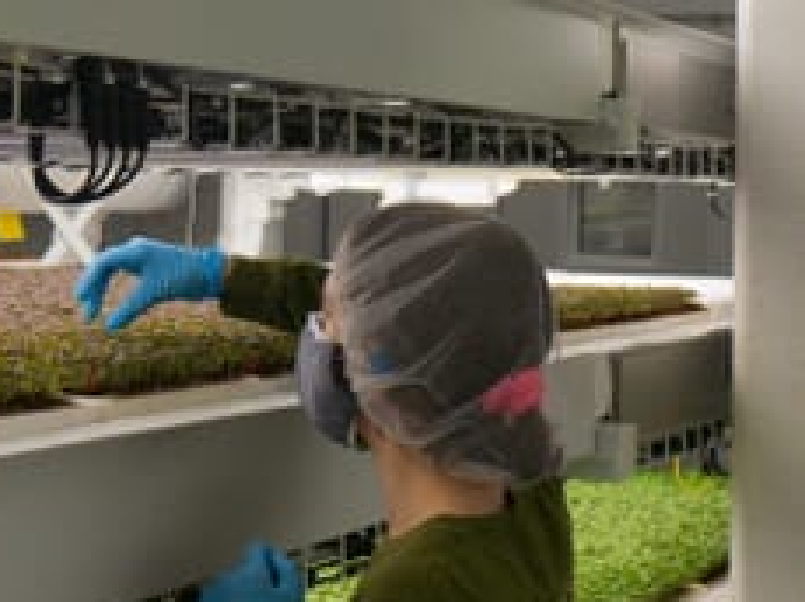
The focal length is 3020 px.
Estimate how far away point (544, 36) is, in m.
3.131
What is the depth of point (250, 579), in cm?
250.2
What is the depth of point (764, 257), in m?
3.301
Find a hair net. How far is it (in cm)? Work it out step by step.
Location: (449, 337)
Opposite edges: (386, 208), (516, 481)
Apparent size = sqrt((516 - 386)**2 + (481 - 208)**2) = 302 px
Real size ~ 25.1 cm
Distance from the camera = focal length * real size / apparent size = 3020 * 25.1 / 302 = 251.0 cm
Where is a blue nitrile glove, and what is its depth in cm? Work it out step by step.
Location: (152, 278)
Opposite edges: (75, 292), (225, 264)
Apparent size = sqrt((225 - 75)**2 + (292 - 264)**2) = 153 px
Real size ~ 14.6 cm
Distance from the camera = focal length * real size / apparent size = 3020 * 14.6 / 153 = 288.2 cm
